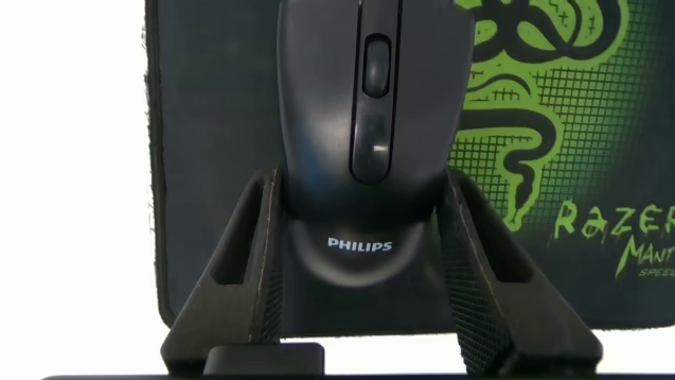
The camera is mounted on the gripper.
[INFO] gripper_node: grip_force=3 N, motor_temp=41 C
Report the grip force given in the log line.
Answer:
3 N
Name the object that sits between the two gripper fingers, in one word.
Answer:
Mouse
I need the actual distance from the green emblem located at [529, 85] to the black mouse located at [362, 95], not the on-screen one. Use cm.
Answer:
About 9.7 cm.
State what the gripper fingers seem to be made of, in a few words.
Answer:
Black plastic or rubber
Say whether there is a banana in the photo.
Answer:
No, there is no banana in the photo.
